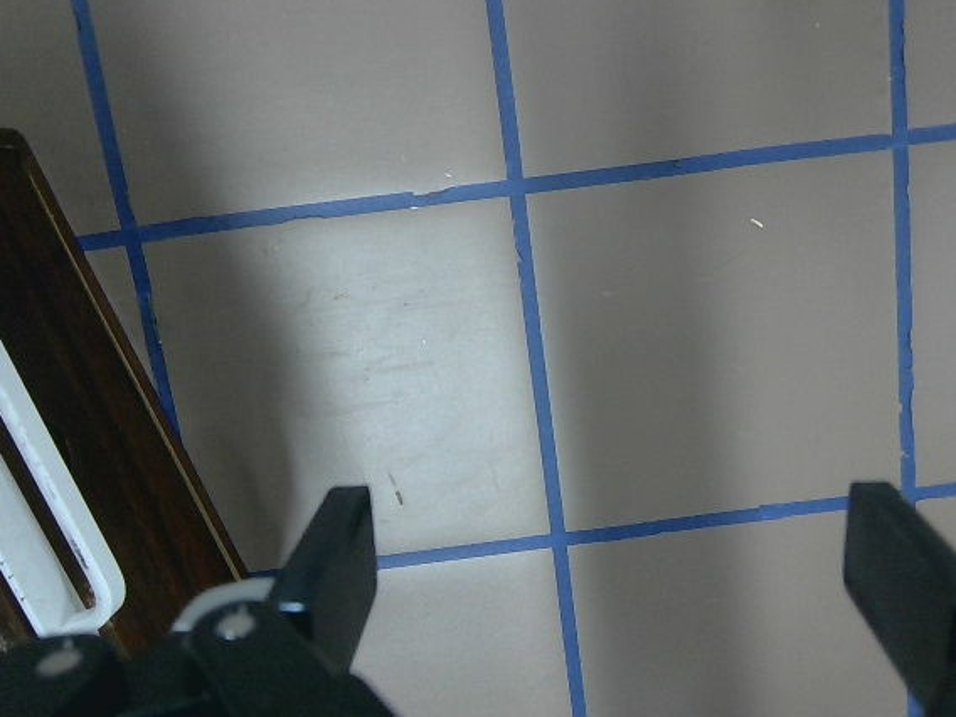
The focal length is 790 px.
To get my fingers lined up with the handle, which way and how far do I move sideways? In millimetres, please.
234 mm left
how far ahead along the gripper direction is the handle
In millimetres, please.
153 mm
